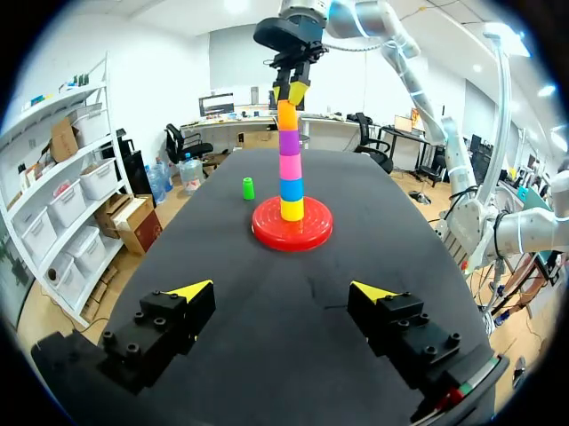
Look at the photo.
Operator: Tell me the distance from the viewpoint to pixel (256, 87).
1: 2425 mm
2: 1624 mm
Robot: 1: 2425 mm
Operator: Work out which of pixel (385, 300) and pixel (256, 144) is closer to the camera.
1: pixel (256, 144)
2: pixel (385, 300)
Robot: 2: pixel (385, 300)
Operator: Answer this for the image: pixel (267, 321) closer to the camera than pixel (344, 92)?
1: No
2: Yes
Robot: 2: Yes
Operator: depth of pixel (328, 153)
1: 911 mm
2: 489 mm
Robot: 1: 911 mm
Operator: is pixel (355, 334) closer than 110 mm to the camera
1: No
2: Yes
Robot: 1: No
